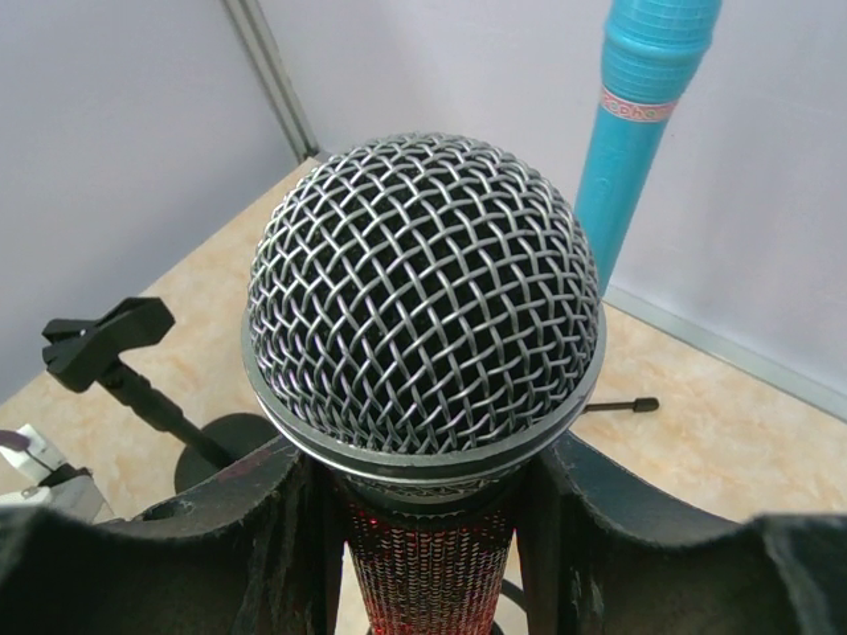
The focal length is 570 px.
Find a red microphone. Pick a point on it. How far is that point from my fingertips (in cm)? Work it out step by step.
Where the fingertips would meet: pixel (433, 400), depth: about 14.9 cm
Red microphone: pixel (424, 298), depth: about 7.3 cm
Ahead = object depth - fingertip depth = 7.3 - 14.9 = -7.6 cm
Right of the fingertips: about 0.1 cm
Down from the fingertips: about -2.3 cm
Distance = sqrt(ahead^2 + right^2 + down^2) = sqrt((-7.6)^2 + 0.1^2 + (-2.3)^2) = 7.9 cm
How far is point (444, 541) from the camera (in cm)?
10.5
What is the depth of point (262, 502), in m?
0.08
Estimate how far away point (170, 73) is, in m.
0.68
